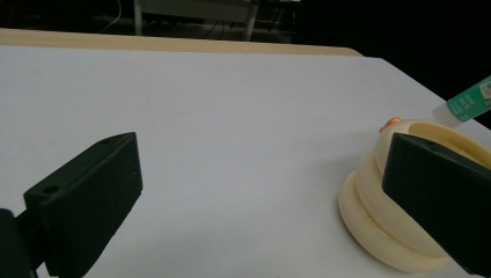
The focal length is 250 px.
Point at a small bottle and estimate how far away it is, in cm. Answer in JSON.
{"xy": [469, 103], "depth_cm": 20.3}
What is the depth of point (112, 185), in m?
0.070
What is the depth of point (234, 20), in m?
1.660
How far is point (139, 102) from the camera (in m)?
0.294
